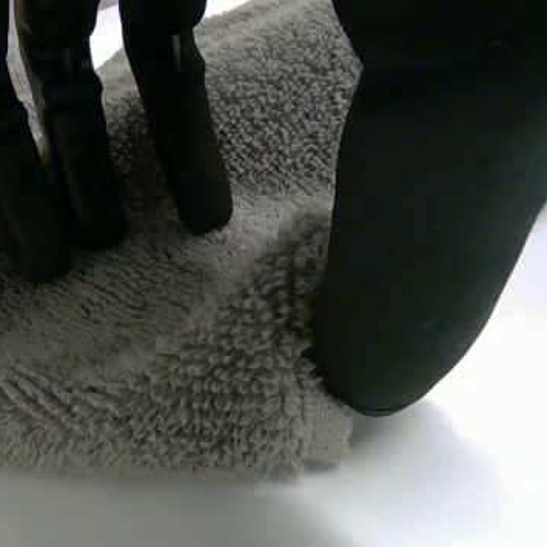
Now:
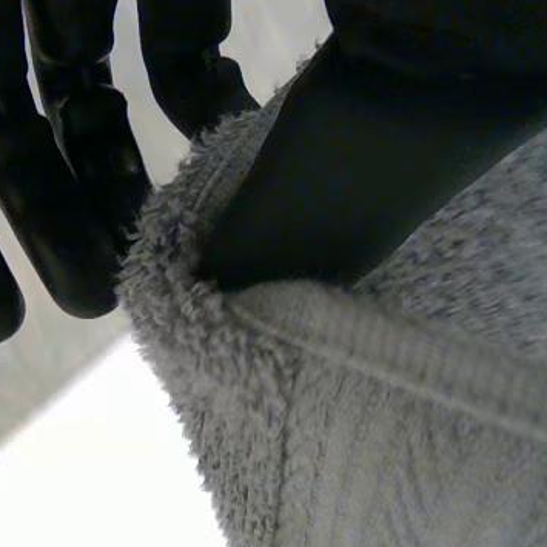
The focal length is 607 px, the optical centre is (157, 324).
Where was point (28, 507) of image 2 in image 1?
out of view
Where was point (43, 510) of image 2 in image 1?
out of view
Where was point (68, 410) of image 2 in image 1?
out of view
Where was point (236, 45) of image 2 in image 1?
out of view
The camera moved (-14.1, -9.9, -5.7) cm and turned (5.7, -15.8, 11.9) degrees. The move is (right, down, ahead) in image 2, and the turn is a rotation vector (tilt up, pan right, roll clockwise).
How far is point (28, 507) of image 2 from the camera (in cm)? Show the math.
Match in image 1: out of view, so can't triangulate
Estimated depth ≈ 57.2 cm
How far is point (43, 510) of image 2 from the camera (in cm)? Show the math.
Match in image 1: out of view, so can't triangulate
Estimated depth ≈ 55.4 cm
